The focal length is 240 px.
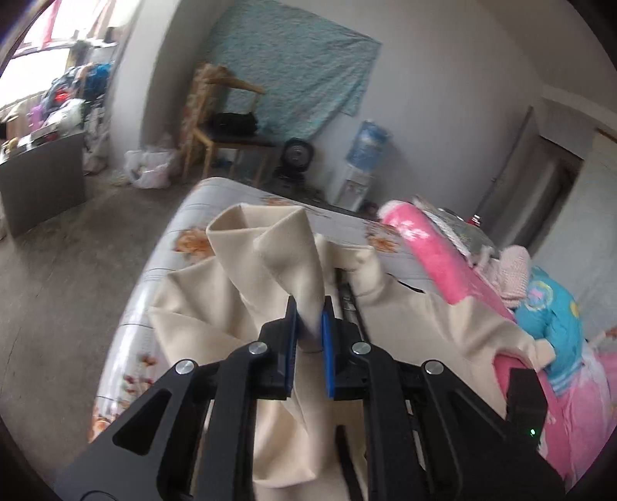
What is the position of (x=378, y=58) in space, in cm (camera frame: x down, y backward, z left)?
(-148.1, -137.4, -53.8)

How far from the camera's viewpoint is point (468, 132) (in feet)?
5.593

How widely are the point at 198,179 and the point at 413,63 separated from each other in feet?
6.319

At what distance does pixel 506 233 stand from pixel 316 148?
221.2 cm

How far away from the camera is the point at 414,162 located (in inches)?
74.86

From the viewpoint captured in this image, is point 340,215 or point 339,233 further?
point 340,215

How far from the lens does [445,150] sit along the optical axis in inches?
71.95

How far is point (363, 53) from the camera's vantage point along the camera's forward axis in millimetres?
1369

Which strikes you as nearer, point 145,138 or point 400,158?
point 145,138

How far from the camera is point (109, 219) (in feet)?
2.786

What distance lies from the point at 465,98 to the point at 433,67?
440 millimetres

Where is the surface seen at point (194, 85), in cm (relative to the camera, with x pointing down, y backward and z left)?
(-113.8, -124.4, 81.2)

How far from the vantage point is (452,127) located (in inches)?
66.66

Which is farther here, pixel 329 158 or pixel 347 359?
pixel 329 158

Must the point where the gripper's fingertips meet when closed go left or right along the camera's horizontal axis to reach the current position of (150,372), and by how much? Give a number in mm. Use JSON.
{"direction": "left", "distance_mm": 158}

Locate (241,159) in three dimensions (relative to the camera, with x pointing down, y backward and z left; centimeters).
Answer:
(-65.2, -165.2, 51.1)

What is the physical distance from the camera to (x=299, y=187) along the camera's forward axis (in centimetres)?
192.7

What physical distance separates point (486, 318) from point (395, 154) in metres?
1.806

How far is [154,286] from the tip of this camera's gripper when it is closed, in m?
0.230

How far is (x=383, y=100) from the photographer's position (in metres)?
1.592

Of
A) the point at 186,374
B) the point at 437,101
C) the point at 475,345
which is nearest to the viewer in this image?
the point at 186,374

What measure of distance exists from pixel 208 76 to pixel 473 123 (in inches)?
90.85

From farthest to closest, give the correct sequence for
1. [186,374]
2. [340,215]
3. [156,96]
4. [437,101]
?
[437,101]
[156,96]
[340,215]
[186,374]

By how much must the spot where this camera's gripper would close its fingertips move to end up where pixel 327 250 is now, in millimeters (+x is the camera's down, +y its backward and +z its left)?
(-28, -282, -31)

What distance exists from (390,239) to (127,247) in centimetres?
101.6

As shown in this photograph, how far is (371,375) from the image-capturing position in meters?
0.064

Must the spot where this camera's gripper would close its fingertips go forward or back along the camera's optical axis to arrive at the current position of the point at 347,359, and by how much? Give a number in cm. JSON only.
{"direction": "back", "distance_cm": 5.5}
